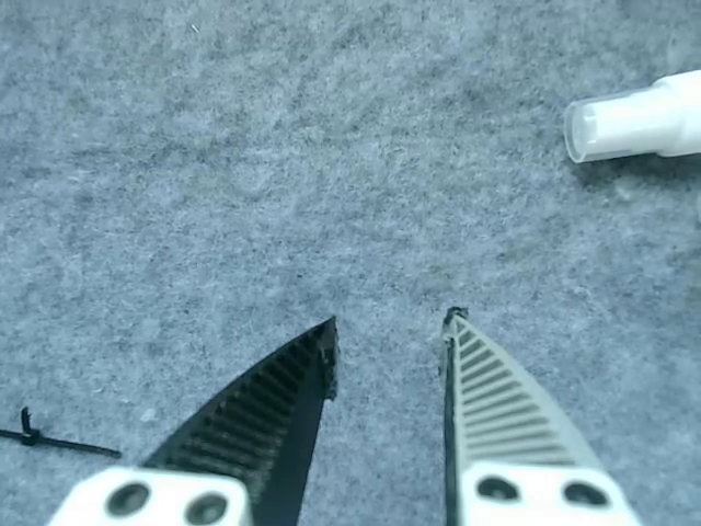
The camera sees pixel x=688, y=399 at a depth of 6.0 in.
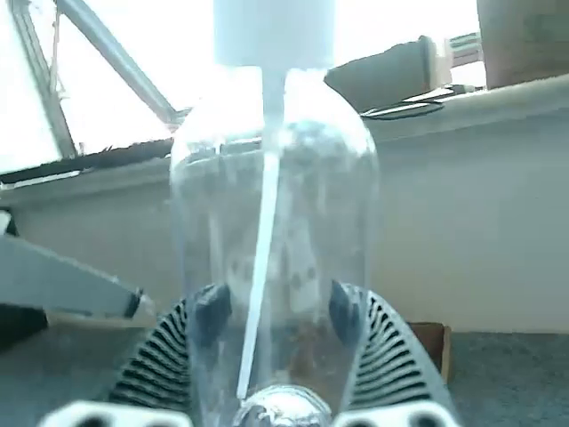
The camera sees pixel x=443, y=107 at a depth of 15.4 in.
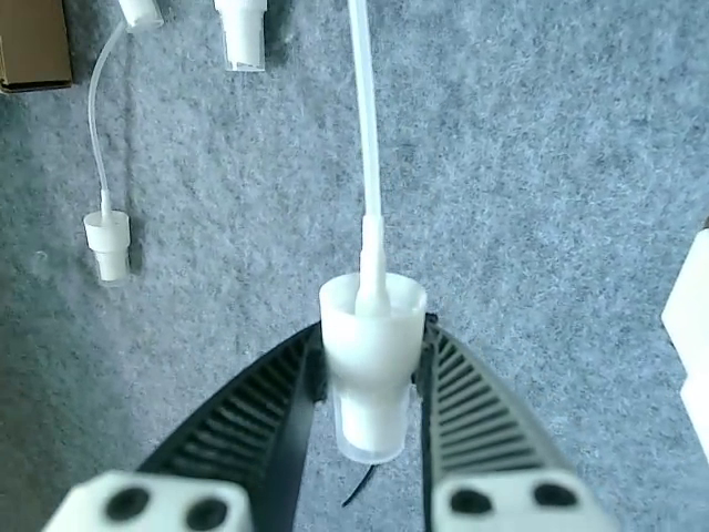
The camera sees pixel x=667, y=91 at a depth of 7.3 in.
